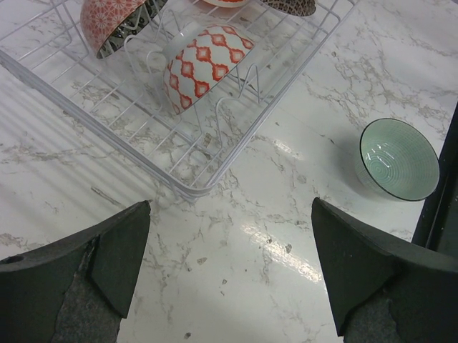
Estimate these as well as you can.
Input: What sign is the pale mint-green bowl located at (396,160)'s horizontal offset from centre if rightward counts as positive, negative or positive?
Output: positive
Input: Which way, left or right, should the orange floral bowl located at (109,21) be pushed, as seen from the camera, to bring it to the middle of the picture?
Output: right
